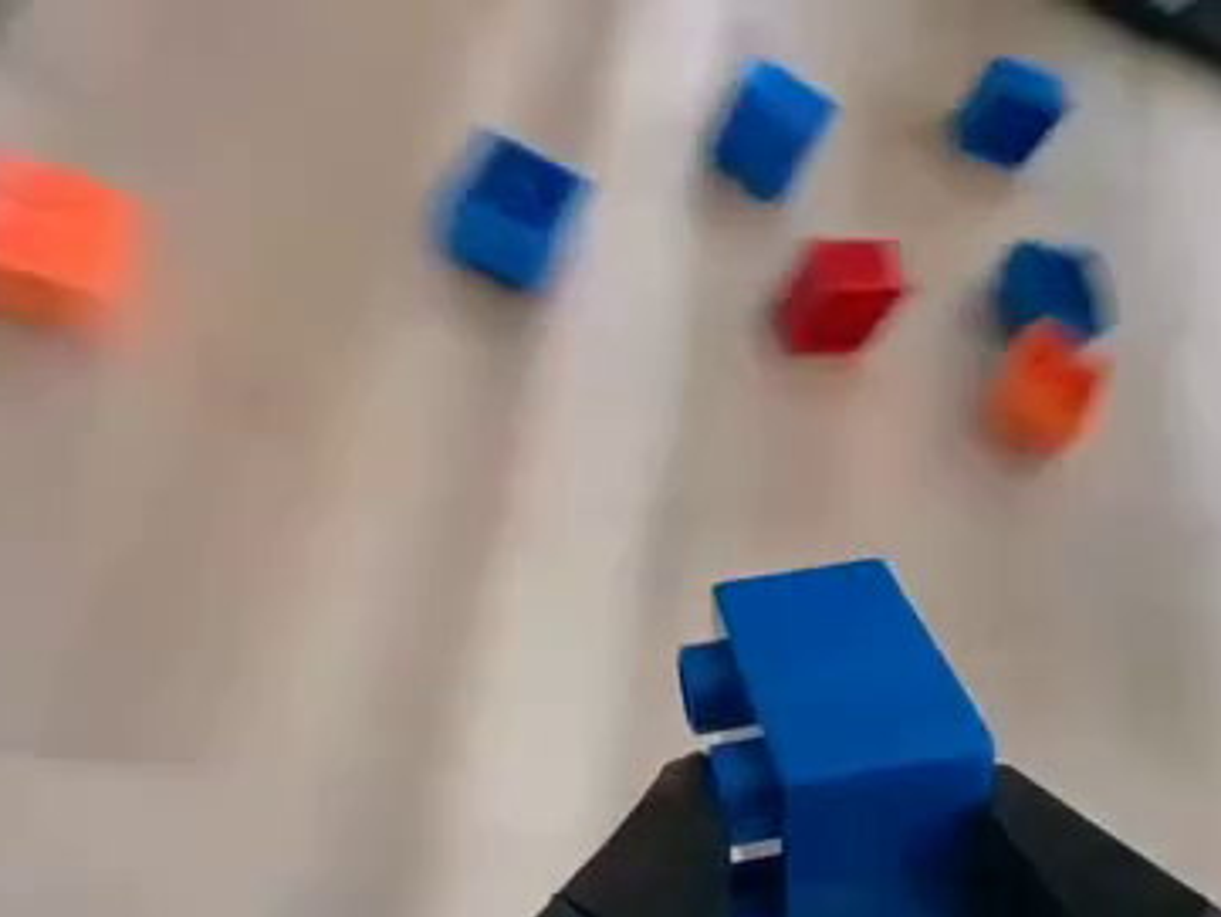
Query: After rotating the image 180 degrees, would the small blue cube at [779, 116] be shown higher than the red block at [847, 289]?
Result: no
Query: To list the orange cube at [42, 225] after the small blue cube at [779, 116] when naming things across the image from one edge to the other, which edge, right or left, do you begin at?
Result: right
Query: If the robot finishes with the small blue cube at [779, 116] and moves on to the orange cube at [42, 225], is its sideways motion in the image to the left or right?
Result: left
